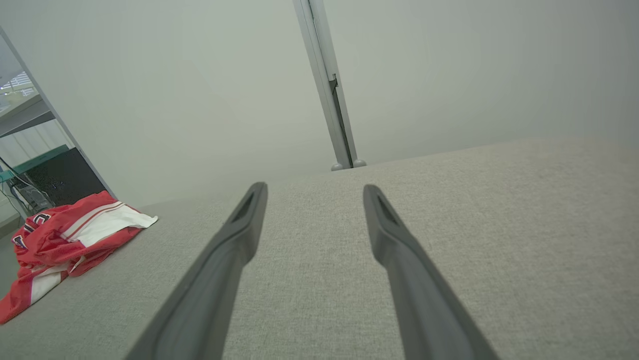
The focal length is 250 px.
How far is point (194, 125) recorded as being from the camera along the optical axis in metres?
0.780

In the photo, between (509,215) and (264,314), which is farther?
(509,215)

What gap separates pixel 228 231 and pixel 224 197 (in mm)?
447

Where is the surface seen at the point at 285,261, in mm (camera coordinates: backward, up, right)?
(-274, -95, -37)

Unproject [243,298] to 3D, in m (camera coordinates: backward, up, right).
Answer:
(-0.246, -0.124, -0.076)

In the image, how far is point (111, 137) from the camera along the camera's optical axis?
2.838ft

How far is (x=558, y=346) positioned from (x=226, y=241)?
219 millimetres

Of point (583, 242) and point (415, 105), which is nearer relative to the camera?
point (583, 242)

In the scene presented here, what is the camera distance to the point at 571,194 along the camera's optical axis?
25.1 centimetres

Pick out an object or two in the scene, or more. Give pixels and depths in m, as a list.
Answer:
- garment (64, 240): 0.373 m

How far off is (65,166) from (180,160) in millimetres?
1608

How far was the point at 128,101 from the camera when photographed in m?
0.778

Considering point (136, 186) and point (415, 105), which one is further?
point (136, 186)

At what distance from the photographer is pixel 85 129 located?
869 mm

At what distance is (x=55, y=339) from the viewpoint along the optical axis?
0.270 m

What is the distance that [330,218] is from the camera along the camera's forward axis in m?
0.321

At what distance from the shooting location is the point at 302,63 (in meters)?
0.631

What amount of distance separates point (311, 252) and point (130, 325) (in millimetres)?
215
